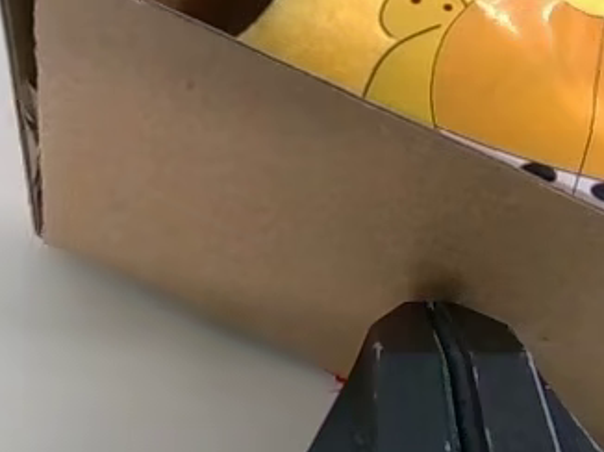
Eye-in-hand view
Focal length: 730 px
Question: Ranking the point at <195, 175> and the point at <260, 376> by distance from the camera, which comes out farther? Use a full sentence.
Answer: In this photo, of the point at <195, 175> and the point at <260, 376>, the more distant one is the point at <260, 376>.

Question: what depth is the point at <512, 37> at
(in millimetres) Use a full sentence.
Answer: From the viewpoint of this photo, the point at <512, 37> is 99 mm away.

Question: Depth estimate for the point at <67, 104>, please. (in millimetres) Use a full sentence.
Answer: Seen from the camera, the point at <67, 104> lies at a depth of 90 mm.

